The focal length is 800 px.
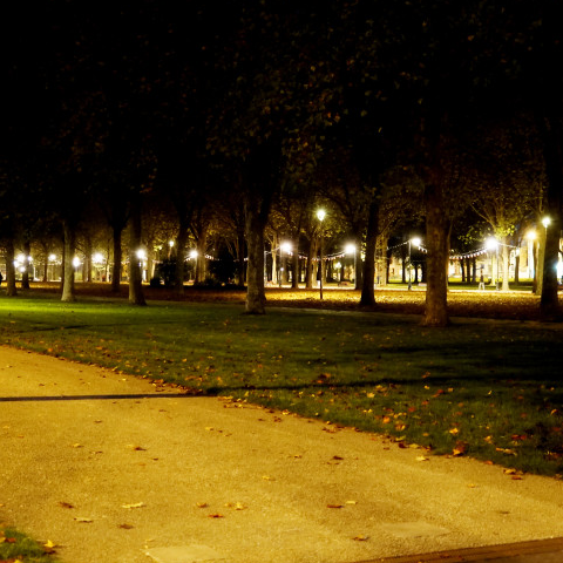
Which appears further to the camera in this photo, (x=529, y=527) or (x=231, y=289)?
(x=231, y=289)

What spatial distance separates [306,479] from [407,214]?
205 ft

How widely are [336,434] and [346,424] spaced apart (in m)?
0.64

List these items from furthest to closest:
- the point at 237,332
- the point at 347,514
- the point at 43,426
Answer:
the point at 237,332 → the point at 43,426 → the point at 347,514

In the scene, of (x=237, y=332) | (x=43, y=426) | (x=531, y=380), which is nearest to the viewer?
(x=43, y=426)

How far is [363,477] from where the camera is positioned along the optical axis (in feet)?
23.8

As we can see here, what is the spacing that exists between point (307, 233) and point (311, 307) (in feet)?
107

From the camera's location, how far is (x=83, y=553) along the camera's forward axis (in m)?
5.14

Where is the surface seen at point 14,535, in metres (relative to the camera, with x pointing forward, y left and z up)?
(5.37, 1.77, -1.68)

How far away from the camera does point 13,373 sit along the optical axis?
46.1ft

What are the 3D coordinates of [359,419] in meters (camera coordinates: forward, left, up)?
(10.02, -0.96, -1.70)

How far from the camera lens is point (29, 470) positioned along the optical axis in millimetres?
7360

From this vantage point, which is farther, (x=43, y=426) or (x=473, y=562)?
(x=43, y=426)

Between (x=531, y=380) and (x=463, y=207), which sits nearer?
(x=531, y=380)

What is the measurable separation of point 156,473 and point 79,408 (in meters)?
3.64

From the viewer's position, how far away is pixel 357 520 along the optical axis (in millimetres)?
5956

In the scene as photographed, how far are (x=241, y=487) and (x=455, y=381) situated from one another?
22.4ft

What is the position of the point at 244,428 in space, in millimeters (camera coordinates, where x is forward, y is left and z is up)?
(9504, 435, -1728)

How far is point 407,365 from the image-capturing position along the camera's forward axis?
1491 centimetres

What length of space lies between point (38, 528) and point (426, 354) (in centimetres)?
1189

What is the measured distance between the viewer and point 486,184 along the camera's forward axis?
1754 inches

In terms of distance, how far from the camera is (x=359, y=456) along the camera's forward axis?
320 inches

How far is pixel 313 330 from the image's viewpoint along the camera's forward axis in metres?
23.2
